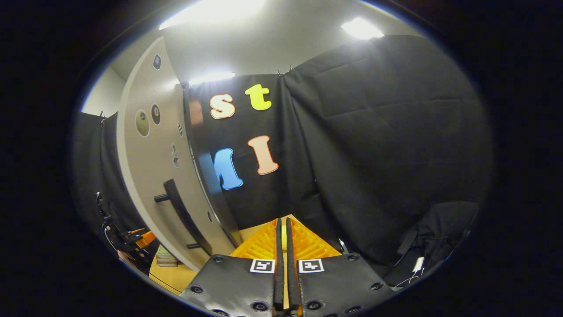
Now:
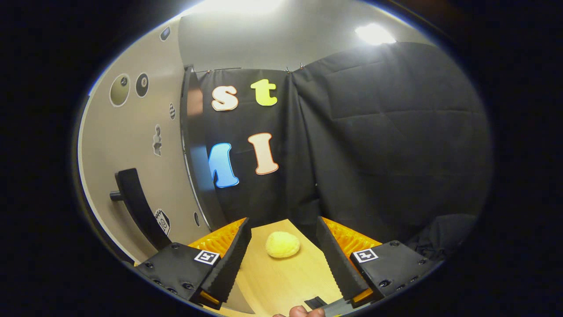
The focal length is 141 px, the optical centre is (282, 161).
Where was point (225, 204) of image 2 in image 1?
[233, 204]
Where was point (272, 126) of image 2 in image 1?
[269, 128]
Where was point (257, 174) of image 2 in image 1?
[259, 174]
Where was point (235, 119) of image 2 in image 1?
[234, 125]
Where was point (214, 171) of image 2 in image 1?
[220, 175]
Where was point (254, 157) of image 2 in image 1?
[255, 159]
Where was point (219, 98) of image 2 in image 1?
[217, 107]
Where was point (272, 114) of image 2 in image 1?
[267, 117]
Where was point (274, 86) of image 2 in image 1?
[267, 90]
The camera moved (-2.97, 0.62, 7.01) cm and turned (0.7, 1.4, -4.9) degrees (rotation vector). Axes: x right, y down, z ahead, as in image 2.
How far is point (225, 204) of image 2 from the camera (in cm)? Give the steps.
In image 1: (233, 204)
Lens distortion: too large to triangulate
Depth by eye: about 80.5 cm
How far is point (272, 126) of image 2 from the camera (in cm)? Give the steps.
In image 1: (269, 128)
Lens distortion: too large to triangulate
Depth by eye: about 96.0 cm
